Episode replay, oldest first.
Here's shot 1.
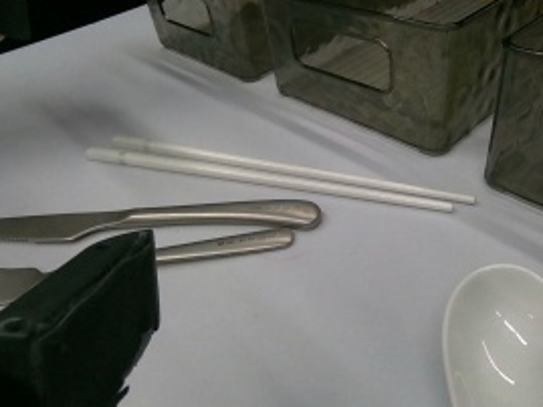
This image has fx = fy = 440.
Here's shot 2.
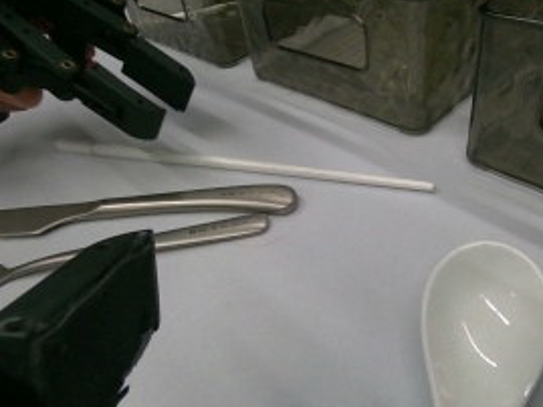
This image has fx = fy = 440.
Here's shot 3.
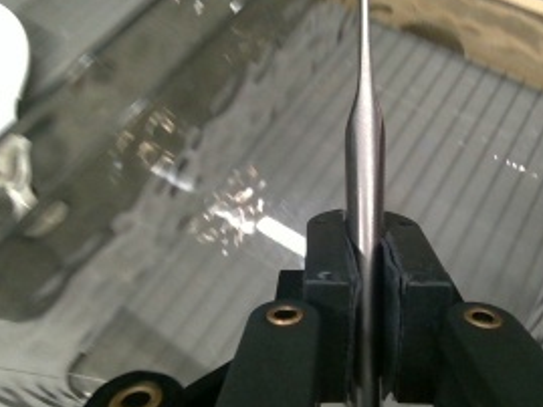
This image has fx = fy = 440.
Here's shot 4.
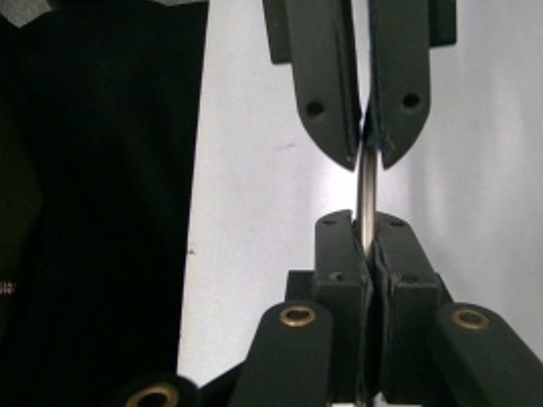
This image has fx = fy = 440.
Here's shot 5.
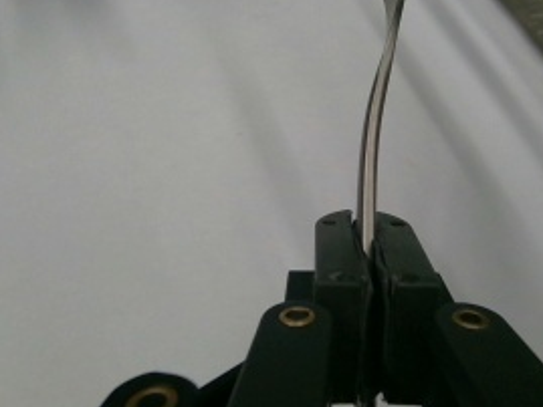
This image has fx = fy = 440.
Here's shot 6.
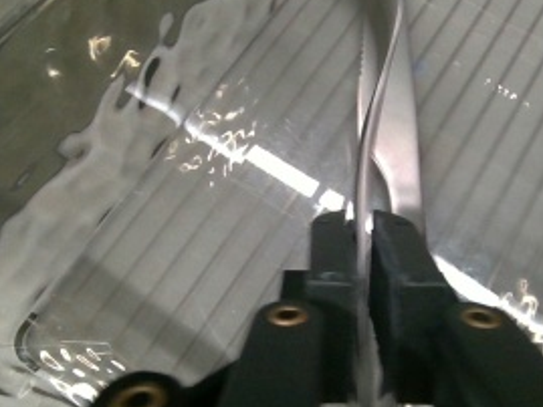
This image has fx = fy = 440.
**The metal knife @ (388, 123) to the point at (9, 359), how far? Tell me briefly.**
Best guess: 0.138 m.

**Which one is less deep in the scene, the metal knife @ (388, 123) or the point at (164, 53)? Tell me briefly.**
The metal knife @ (388, 123), I think.

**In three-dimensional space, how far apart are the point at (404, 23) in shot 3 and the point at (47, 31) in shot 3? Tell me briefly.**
roughly 0.210 m

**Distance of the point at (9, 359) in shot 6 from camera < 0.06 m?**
Nope.

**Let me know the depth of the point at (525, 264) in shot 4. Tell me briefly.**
It's about 0.117 m away.

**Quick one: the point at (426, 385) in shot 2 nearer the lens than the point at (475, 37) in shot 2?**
Yep.

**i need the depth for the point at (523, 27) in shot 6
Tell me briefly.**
Maybe 0.168 m.

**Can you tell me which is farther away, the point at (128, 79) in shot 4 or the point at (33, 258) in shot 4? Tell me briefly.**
The point at (128, 79) in shot 4, I'd say.

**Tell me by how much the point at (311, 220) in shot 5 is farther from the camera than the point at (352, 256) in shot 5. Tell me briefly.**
Something like 0.079 m.

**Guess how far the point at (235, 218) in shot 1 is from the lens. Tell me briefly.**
I'd say 0.238 m.

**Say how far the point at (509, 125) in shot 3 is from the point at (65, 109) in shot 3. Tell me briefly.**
Roughly 0.199 m.

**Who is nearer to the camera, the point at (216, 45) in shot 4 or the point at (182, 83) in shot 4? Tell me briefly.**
The point at (216, 45) in shot 4 sits closer.

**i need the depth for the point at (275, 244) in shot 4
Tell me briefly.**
0.134 m, roughly.

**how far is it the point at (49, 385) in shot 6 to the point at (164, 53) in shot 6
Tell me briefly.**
Approximately 0.121 m.

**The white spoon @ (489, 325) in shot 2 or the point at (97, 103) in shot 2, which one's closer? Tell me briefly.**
The white spoon @ (489, 325) in shot 2.

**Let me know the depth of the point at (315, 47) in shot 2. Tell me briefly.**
I'd estimate 0.337 m.

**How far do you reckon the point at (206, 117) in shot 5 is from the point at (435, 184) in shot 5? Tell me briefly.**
approx 0.097 m

